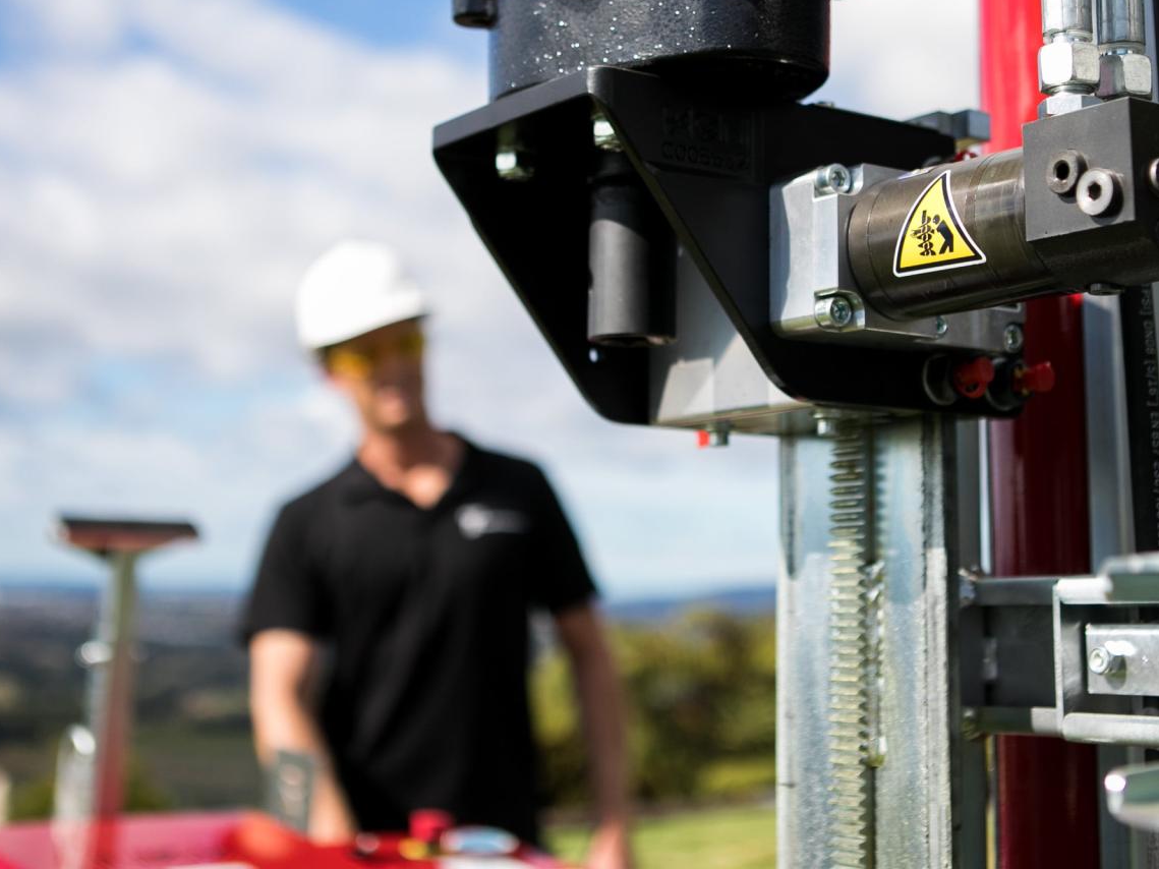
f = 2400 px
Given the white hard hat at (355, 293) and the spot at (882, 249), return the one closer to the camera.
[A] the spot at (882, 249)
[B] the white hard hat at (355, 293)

A

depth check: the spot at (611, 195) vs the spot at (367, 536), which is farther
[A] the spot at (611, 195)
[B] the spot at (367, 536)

B

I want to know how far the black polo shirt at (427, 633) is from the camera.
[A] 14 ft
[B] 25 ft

A

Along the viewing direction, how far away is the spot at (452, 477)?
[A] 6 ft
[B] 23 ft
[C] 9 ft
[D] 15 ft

D

